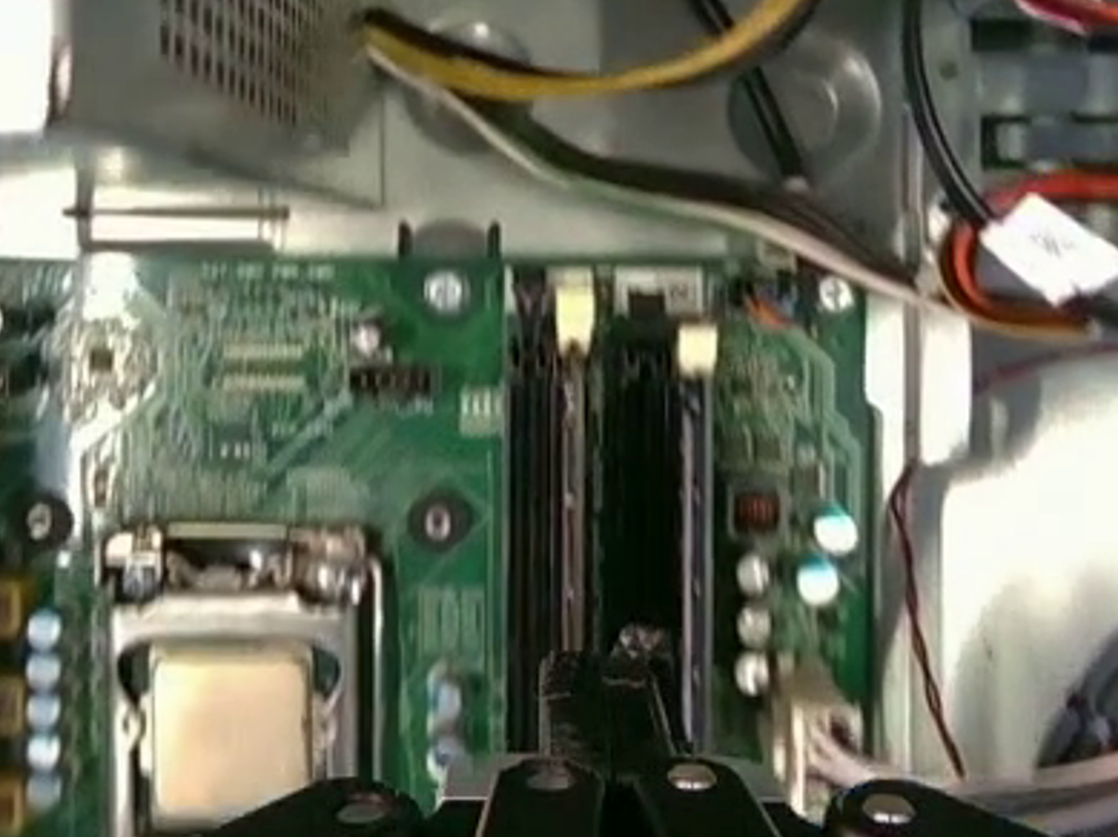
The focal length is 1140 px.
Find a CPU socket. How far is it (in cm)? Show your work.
Location: (242, 623)
Endpoints: (112, 695), (379, 690)
Size in the image = sqrt((379 - 112)^2 + (695 - 690)^2) = 267 px
Physical size ≈ 4.9 cm
Distance = focal length * physical size / size in the image = 1140 * 4.9 / 267 = 20.9 cm
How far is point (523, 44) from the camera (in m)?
0.225
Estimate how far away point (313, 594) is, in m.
0.212
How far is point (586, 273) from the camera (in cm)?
21.3
